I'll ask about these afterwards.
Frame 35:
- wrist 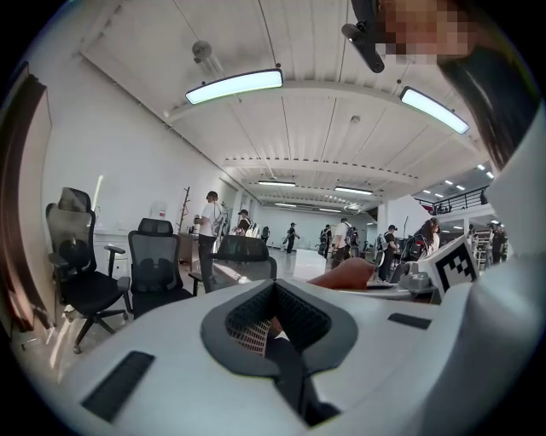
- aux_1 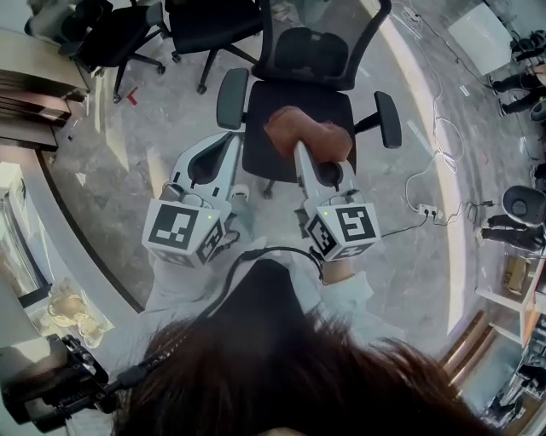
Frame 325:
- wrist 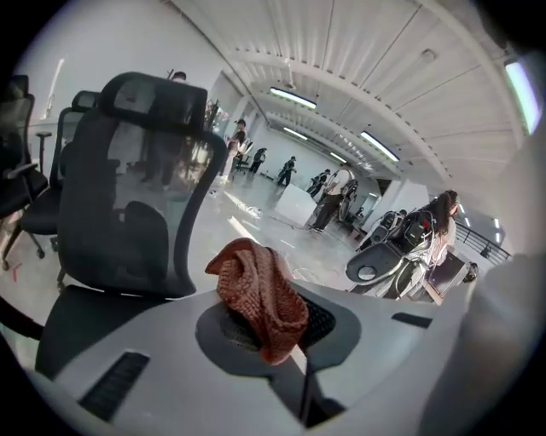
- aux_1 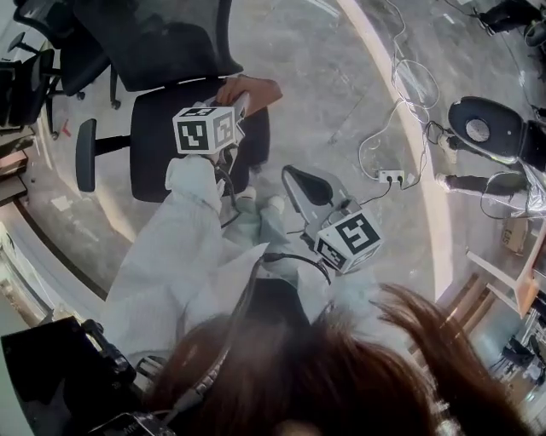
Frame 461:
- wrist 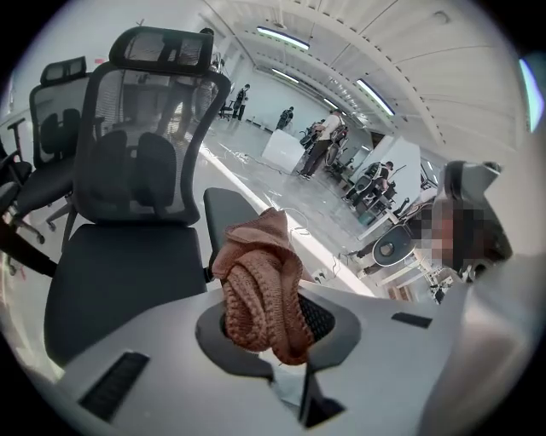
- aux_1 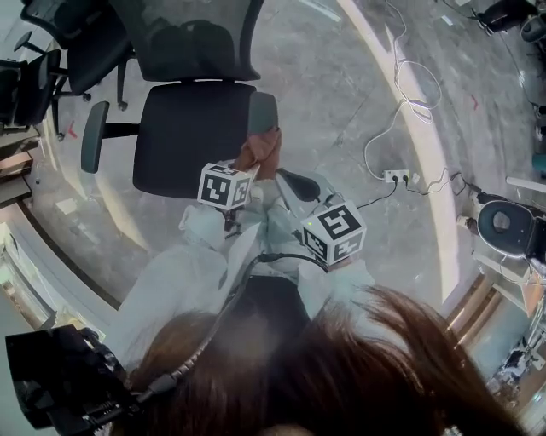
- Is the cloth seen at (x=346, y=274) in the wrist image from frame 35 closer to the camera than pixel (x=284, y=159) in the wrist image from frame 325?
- Yes
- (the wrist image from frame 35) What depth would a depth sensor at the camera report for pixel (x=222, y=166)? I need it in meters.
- About 3.49 m
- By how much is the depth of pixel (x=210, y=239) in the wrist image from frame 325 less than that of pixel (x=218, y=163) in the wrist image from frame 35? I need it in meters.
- 2.08 m
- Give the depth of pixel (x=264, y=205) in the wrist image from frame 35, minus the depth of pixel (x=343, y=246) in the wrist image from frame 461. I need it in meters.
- 3.45 m
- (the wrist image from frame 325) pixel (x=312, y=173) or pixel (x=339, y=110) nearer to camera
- Pixel (x=339, y=110)
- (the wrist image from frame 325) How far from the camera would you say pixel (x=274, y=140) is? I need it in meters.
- About 4.59 m
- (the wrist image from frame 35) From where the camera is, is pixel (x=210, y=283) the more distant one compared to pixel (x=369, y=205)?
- No
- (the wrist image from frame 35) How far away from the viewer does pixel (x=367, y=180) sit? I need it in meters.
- About 3.23 m
